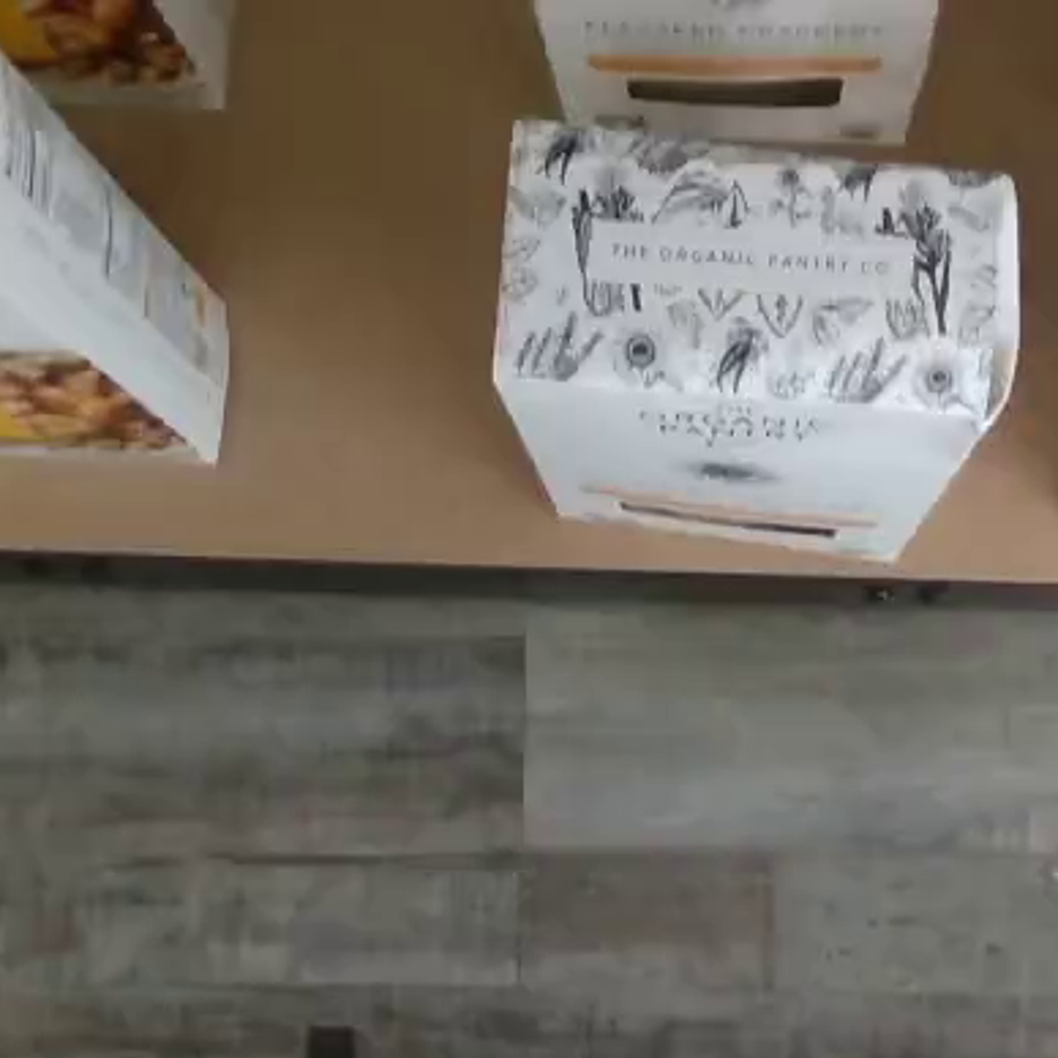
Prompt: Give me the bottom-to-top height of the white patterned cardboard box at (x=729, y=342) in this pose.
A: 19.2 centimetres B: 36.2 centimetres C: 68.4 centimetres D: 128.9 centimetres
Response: A: 19.2 centimetres

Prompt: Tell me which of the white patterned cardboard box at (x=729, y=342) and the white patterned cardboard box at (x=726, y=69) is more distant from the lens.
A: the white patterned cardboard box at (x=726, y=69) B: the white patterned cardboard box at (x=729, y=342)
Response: A: the white patterned cardboard box at (x=726, y=69)

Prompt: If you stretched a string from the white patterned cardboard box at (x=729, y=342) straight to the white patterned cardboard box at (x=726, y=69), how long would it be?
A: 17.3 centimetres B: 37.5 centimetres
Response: A: 17.3 centimetres

